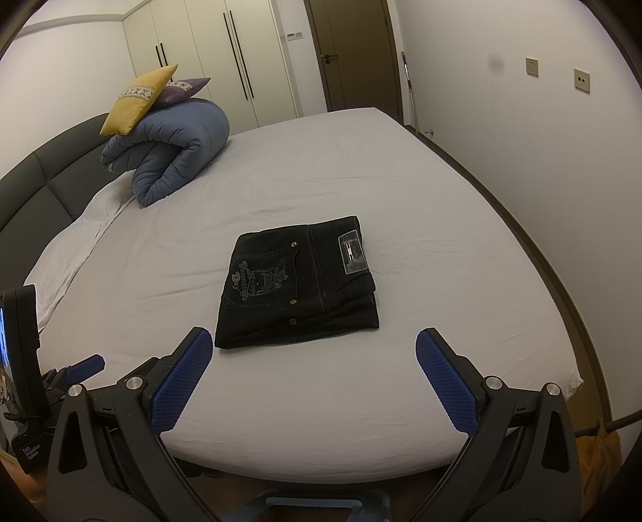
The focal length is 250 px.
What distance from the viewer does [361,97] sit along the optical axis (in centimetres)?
256.3

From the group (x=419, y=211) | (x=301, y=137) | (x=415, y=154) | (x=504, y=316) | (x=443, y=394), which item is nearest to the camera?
(x=443, y=394)

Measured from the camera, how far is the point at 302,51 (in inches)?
82.30

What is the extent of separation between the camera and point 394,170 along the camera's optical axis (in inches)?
27.69

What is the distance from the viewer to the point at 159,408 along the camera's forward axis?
0.071 m

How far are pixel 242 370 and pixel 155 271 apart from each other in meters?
0.426

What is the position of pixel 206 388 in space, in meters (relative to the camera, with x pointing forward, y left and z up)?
(0.324, 0.181, -0.193)

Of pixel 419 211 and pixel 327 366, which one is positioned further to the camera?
pixel 419 211

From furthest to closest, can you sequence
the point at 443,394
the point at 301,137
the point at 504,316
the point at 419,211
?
the point at 301,137 > the point at 419,211 > the point at 504,316 > the point at 443,394

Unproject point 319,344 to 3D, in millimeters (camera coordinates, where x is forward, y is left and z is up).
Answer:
(358, 5, -120)

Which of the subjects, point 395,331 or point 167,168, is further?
point 167,168

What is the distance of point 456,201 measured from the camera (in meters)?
0.545

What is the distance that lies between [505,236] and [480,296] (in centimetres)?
19.2

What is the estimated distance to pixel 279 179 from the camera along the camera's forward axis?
0.786 m

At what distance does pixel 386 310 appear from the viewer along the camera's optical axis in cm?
37.9

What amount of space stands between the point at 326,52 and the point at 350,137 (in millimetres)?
2170

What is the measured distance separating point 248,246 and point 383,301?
0.995ft

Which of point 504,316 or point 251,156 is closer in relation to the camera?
point 504,316

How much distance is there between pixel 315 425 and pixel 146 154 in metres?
1.271

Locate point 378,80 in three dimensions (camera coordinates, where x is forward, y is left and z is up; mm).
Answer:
(2397, -687, 2247)

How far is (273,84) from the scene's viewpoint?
223.6 cm

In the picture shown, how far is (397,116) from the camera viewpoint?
2.759m

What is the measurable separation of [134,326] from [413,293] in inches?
23.34
